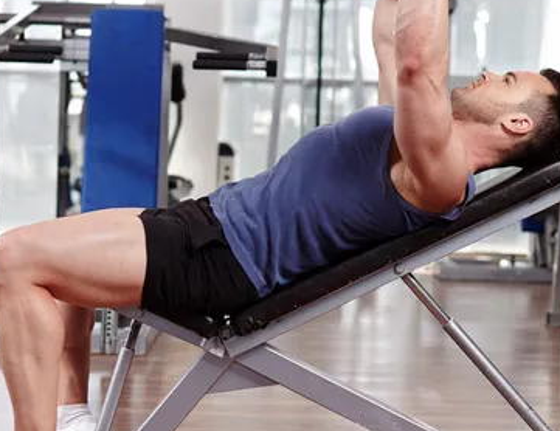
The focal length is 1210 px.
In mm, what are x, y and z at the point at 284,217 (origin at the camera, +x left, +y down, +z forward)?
(-8, 4, 1975)

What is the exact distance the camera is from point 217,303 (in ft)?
6.50

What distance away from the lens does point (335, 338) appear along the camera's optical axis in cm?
428

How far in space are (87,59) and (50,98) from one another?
10.4 feet

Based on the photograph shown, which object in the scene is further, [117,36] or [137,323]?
[117,36]

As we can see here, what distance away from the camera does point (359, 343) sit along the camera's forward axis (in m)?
4.19

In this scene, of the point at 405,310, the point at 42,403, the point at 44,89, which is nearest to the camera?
the point at 42,403

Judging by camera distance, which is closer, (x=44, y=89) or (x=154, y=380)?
(x=154, y=380)

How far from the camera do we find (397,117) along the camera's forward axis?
1.77m

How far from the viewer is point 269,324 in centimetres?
201

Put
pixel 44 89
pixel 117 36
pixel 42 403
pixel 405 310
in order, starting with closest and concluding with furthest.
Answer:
pixel 42 403 < pixel 117 36 < pixel 405 310 < pixel 44 89

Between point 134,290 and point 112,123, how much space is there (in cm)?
160

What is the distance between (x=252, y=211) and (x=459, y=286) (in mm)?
3954

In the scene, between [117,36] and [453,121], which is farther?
[117,36]

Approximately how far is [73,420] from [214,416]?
3.18 feet

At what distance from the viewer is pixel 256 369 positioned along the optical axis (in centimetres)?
206

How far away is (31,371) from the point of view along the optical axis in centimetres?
185

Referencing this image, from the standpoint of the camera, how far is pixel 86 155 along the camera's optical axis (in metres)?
3.42

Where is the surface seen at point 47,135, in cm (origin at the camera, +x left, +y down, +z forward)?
(130, -44, 675)

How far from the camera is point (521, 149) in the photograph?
6.65 ft

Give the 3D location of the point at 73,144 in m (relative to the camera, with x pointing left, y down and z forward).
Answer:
(1.09, -0.37, 6.40)

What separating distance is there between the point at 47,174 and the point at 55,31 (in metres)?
1.00

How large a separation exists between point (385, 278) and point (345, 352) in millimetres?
2008
